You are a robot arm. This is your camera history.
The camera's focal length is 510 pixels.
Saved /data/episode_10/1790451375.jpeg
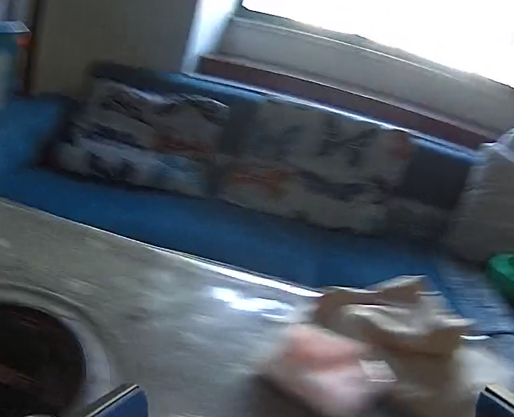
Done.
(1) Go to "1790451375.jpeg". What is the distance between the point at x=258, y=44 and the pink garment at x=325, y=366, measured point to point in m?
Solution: 2.39 metres
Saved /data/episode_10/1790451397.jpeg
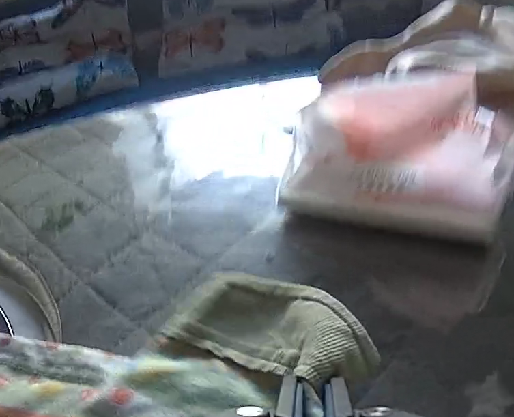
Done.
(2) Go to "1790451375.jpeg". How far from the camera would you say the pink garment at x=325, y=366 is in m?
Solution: 0.49 metres
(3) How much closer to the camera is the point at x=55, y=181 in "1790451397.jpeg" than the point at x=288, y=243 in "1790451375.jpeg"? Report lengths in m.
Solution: 1.28 metres
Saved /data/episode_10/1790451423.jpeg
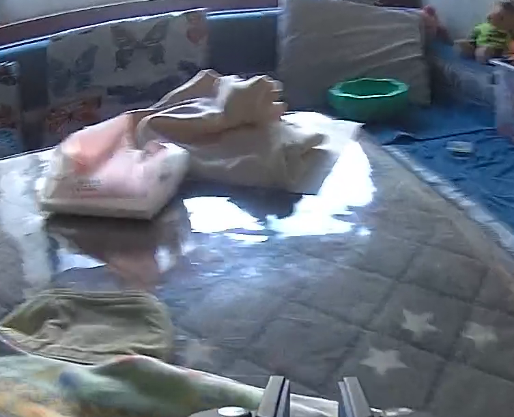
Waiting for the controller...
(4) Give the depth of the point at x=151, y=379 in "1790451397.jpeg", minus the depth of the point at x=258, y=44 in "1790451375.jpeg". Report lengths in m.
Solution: -2.48 metres
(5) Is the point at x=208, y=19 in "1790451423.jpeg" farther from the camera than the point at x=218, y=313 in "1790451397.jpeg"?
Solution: Yes
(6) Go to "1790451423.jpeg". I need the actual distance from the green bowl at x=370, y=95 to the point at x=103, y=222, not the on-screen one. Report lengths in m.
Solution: 1.50 metres
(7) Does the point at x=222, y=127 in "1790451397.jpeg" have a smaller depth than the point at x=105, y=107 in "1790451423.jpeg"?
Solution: Yes
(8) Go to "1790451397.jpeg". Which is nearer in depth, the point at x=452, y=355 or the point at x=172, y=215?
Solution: The point at x=452, y=355
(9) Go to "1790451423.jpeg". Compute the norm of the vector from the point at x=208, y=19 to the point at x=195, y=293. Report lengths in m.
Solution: 1.73 metres
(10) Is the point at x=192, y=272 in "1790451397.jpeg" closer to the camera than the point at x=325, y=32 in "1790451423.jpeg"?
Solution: Yes
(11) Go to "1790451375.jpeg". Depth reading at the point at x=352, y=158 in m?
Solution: 1.92 metres
